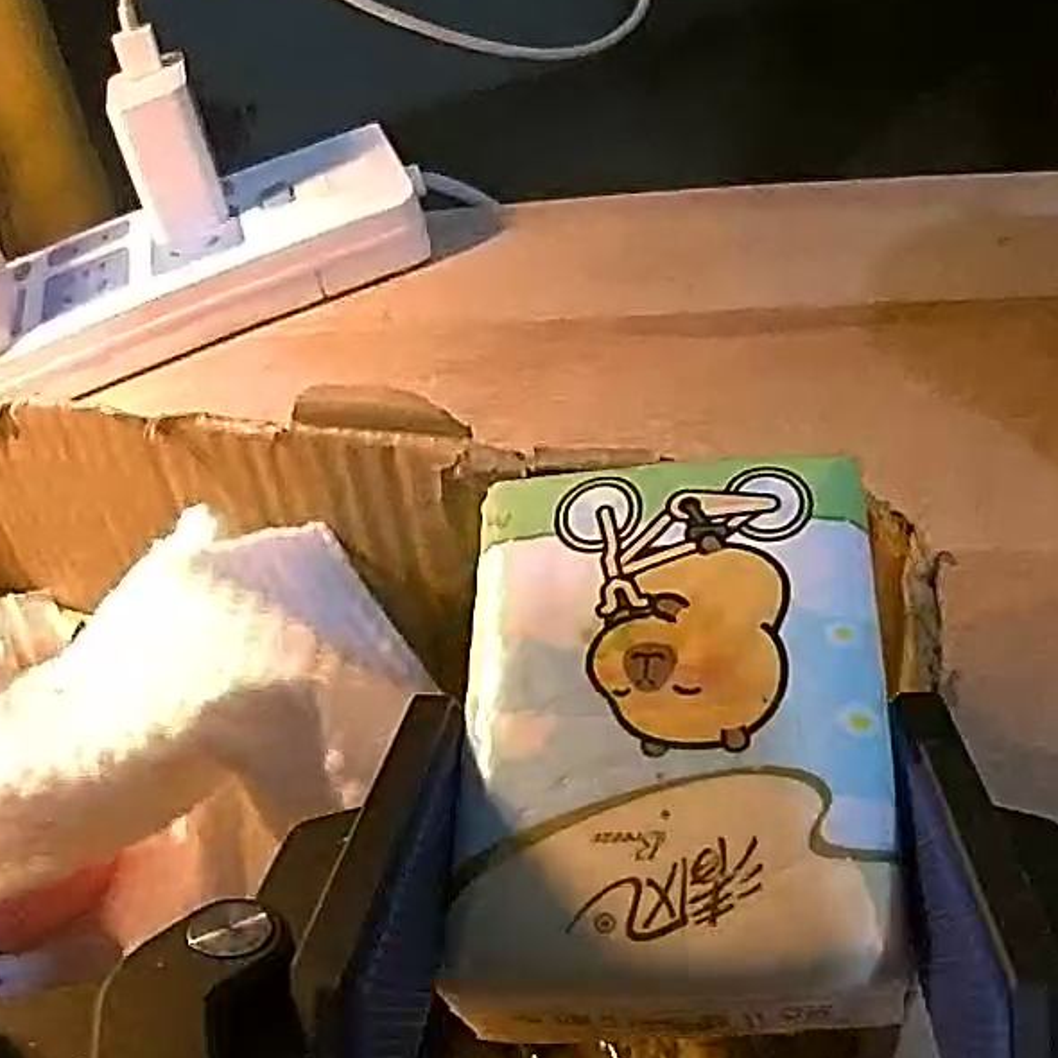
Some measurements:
Please compare the white cloth at pixel column 235, row 685 and the tissue pack at pixel column 684, row 775 and say which is nearer to the camera. Tell me briefly.

Going with the tissue pack.

Before I pick it up, is the tissue pack at pixel column 684, row 775 wider than 26 millimetres?

yes

how far apart the box at pixel column 56, row 499 and the tissue pack at pixel column 684, row 775
No need to be exact. Tell me briefly.

The distance is about 183 millimetres.

depth from camera for the box at pixel column 56, row 499
No need to be exact. Tell me briefly.

Roughly 221 millimetres.

